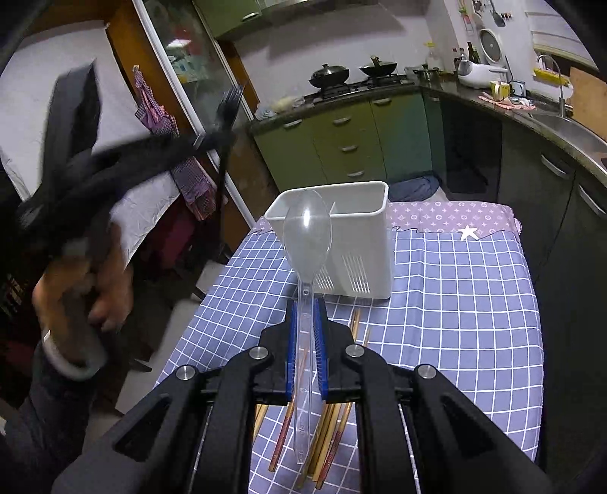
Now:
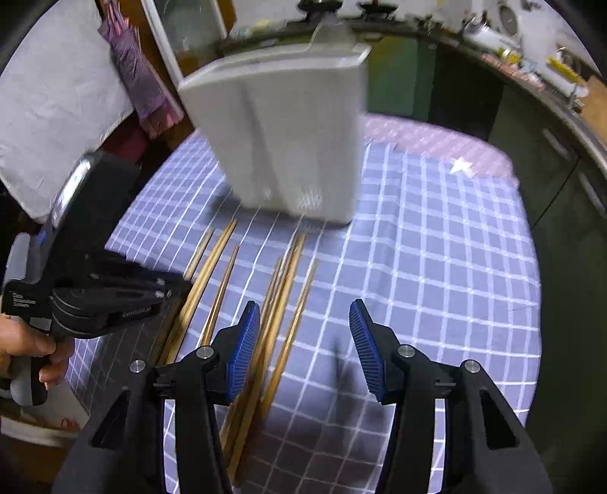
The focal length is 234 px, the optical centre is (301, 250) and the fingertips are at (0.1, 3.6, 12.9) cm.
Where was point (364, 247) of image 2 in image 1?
[401, 314]
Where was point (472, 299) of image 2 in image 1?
[480, 337]
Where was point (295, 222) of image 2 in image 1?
[352, 302]
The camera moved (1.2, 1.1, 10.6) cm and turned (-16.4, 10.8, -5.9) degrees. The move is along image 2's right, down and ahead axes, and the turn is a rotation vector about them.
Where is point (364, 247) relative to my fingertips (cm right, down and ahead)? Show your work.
Same point in image 1: (401, 314)
Lens distortion: too large to triangulate
Depth ≈ 21.4 cm
Right of the camera = (x − centre x) × depth ÷ focal length = (364 − 301) × 21.4 ÷ 234 = 5.8 cm
Down from the camera = (y − centre y) × depth ÷ focal length = (247 − 250) × 21.4 ÷ 234 = -0.3 cm
From the fingertips = (right, down, depth) − fingertips = (5.8, -0.3, 21.4) − (0.1, 3.6, 12.9) = (5.7, -3.9, 8.5) cm
Would the fingertips close on that exact spot? no
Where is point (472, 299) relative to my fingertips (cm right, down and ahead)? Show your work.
Same point in image 1: (480, 337)
Lens distortion: too large to triangulate
Depth ≈ 17.0 cm
Right of the camera ≈ 15.8 cm
Down from the camera ≈ 4.5 cm
From the fingertips = (right, down, depth) − fingertips = (15.8, 4.5, 17.0) − (0.1, 3.6, 12.9) = (15.7, 0.9, 4.1) cm
Would the fingertips close on that exact spot? no
